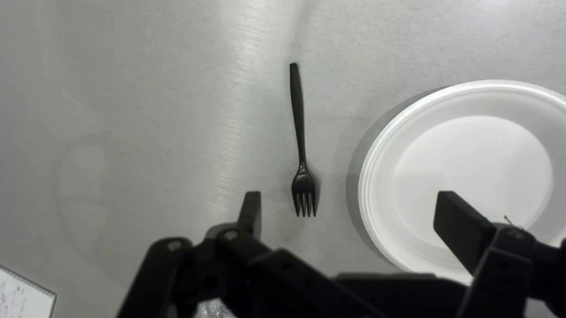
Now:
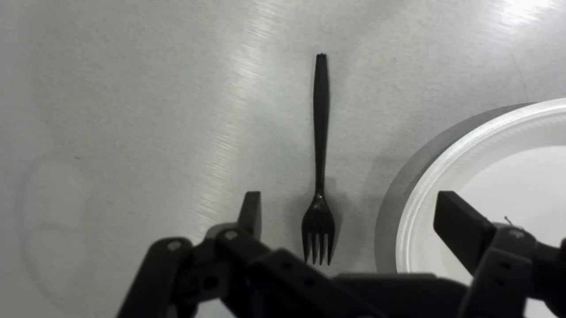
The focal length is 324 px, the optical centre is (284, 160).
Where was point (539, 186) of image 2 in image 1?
[458, 146]
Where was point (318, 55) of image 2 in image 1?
[291, 64]
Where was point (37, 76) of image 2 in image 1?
[87, 95]
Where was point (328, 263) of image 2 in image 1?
[314, 215]
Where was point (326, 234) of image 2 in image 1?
[310, 193]
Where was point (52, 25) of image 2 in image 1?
[94, 56]
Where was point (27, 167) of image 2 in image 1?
[85, 163]
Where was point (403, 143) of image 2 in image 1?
[359, 123]
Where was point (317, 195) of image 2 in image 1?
[301, 166]
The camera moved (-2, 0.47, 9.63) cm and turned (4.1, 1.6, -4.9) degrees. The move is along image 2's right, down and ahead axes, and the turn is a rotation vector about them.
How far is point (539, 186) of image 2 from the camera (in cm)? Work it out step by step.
Same point in image 1: (458, 146)
Lens distortion: small
With the camera's turn undone = (458, 146) rotated by (-4.1, -1.6, 4.9) degrees = (446, 184)
Parallax in x = 446 - 539 = -93 px
Pixels from centre = 446 - 284 = 162 px
Depth = (focal length * move right - pixels from centre * move ahead) / parallax = (324 * (-2) - 162 * 9.63) / (-93) = (-648 - 1560.06) / (-93) = -2208.06 / (-93) = 23.7 cm
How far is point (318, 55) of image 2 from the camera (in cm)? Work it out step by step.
Same point in image 1: (291, 64)
Lens distortion: small
With the camera's turn undone = (291, 64) rotated by (-4.1, -1.6, 4.9) degrees = (289, 89)
Parallax in y = 89 - 55 = 34 px
Pixels from centre = 89 - 160 = -71 px
Depth = (focal length * move down - pixels from centre * move ahead) / parallax = (324 * 0.47 - (-71) * 9.63) / 34 = (152.28 - (-683.73)) / 34 = 836.01 / 34 = 24.6 cm
